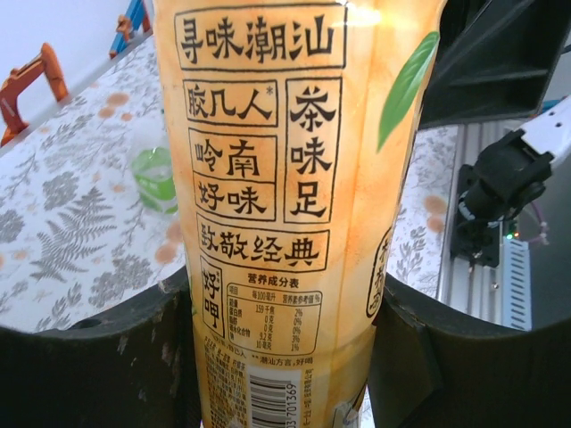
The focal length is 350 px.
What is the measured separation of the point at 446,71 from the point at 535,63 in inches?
1.93

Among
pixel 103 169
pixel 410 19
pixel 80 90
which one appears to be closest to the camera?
pixel 410 19

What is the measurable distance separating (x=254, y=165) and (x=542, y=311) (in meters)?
0.583

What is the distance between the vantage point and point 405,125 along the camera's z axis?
0.066 metres

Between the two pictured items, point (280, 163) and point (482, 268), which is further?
point (482, 268)

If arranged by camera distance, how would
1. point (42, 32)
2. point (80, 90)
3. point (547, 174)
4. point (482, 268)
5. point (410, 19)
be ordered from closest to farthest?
1. point (410, 19)
2. point (547, 174)
3. point (482, 268)
4. point (42, 32)
5. point (80, 90)

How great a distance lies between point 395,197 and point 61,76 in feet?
2.564

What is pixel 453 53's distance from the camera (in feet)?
0.557

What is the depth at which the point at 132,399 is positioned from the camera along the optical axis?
0.066m

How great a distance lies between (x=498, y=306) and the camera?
0.486 m

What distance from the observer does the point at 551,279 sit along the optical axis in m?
0.518

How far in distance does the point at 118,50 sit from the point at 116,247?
52.4 centimetres

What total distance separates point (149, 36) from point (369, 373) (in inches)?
35.99

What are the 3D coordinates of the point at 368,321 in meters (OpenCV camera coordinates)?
(0.021, 0.026, 0.086)

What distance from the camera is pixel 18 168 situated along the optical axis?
0.549m

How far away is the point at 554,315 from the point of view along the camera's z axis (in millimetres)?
486

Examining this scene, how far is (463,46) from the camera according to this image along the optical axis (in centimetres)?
16.8

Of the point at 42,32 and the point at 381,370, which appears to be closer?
the point at 381,370

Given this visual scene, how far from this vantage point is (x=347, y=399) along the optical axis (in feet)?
0.302

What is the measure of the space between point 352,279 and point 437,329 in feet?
0.066

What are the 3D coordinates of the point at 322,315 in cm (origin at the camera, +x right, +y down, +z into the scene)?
(0.9, 2.2, 7.5)

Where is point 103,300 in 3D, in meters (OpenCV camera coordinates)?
(-0.228, 0.109, 0.442)

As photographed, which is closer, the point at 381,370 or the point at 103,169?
the point at 381,370
